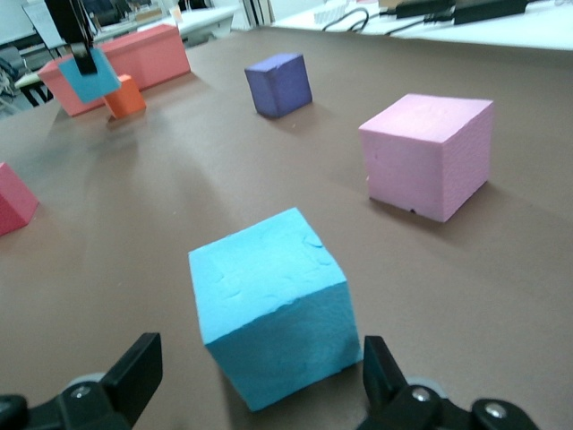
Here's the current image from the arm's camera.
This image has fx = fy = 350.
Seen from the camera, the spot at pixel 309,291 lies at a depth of 14 centimeters.
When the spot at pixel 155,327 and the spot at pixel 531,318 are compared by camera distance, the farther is the spot at pixel 155,327.
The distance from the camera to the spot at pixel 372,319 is 19 centimeters.
